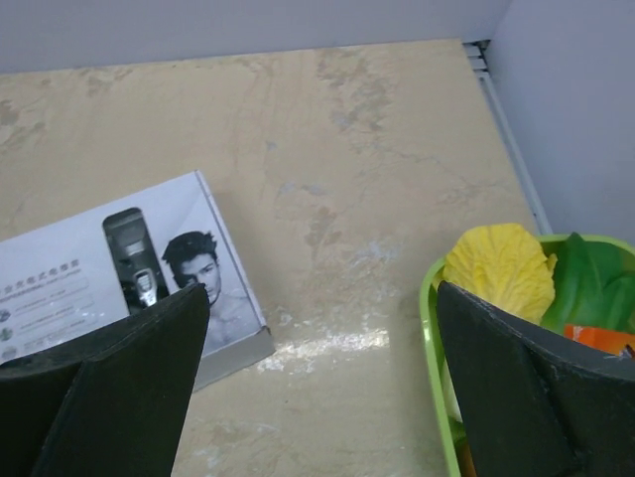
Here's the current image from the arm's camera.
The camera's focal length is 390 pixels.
**30cm: is the green leaf at pixel (585, 284) farther than that from the camera?**
Yes.

**How far off is the point at (314, 402) from whoever took this picture? Tell me briefly.**
Its depth is about 42.8cm.

**between the point at (586, 333) and the point at (322, 107) which is further from camera
Tell me briefly.**
The point at (322, 107) is deeper.

